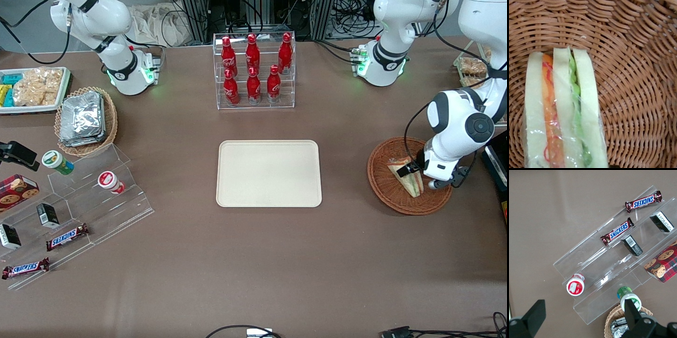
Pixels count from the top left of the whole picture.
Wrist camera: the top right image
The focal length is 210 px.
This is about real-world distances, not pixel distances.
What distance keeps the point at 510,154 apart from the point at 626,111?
11.9cm

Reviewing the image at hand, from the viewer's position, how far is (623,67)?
0.624 ft

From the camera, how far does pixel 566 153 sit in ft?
0.393

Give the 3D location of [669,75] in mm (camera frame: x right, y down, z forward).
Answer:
(64, -7, 189)

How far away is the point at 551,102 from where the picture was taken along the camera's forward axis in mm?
132

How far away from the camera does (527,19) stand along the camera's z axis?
176mm

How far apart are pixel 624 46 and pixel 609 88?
38 millimetres

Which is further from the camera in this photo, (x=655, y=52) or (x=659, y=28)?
(x=655, y=52)

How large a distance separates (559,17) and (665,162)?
6.57 inches

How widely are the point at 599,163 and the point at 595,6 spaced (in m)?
0.116

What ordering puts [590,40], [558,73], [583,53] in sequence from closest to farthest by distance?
[558,73] < [583,53] < [590,40]

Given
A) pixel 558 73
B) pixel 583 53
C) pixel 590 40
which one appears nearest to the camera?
pixel 558 73

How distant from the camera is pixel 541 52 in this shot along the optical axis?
16.7cm

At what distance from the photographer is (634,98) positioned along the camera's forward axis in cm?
19.6

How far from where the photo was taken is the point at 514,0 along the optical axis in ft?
0.529

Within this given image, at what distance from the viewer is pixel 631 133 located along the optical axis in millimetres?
198

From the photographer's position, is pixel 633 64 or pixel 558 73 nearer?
pixel 558 73

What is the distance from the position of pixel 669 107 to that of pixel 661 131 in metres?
0.025

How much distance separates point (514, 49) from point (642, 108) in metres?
0.126

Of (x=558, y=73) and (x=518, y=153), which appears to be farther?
(x=518, y=153)

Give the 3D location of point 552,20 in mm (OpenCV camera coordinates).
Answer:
(-34, -53, 179)

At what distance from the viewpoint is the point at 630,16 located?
0.555 feet

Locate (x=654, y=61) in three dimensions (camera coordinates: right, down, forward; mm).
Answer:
(52, -19, 192)
